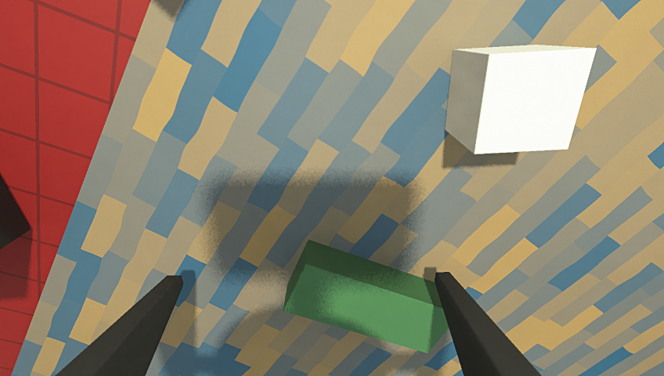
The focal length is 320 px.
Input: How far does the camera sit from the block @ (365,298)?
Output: The block @ (365,298) appears at a camera distance of 0.141 metres.
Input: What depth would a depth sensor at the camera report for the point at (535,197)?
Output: The distance from the camera to the point at (535,197) comes out to 0.140 metres.
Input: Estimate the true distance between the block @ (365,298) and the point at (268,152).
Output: As the crow flies, the block @ (365,298) to the point at (268,152) is 0.076 metres.
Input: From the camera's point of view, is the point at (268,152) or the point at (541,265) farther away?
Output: Ranking the point at (541,265) and the point at (268,152) by depth, the farther comes out as the point at (541,265).
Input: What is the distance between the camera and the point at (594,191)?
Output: The range from the camera to the point at (594,191) is 0.139 metres.
